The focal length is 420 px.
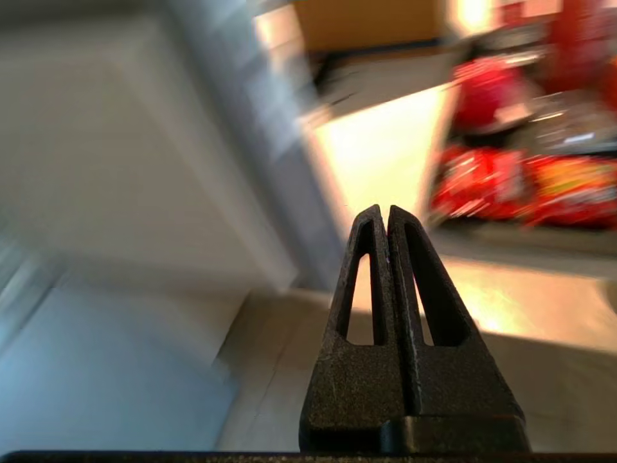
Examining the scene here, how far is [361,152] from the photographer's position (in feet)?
1.933

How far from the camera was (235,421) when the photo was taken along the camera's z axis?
1.287 metres

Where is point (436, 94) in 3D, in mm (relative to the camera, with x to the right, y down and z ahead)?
(192, -205, 609)

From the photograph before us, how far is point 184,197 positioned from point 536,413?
1.085 meters

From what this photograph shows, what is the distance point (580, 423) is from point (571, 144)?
0.863 metres

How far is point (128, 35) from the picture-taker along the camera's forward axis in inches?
9.92

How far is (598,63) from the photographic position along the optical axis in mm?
493

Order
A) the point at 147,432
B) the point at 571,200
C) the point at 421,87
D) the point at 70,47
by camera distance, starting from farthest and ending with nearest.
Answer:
the point at 147,432
the point at 421,87
the point at 571,200
the point at 70,47

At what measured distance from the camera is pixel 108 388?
35.33 inches

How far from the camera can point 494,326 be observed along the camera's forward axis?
1193 mm

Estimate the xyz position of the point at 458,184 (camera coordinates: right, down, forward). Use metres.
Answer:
(0.173, -0.055, 0.467)

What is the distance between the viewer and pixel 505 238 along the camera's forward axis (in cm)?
42.5

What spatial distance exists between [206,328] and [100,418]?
41.9 centimetres

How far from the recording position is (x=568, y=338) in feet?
3.622

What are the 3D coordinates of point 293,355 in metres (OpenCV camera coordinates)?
(-0.044, 0.398, 1.364)

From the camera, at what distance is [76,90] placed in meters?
0.290

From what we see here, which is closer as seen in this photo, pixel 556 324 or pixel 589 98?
pixel 589 98

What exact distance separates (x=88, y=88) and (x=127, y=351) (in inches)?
30.58

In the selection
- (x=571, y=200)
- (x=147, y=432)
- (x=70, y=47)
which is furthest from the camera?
(x=147, y=432)

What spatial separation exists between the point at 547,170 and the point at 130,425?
95.2 cm

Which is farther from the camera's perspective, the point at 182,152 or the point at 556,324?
the point at 556,324

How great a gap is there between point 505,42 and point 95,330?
90.9 centimetres

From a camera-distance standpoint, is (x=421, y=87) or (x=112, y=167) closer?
(x=112, y=167)
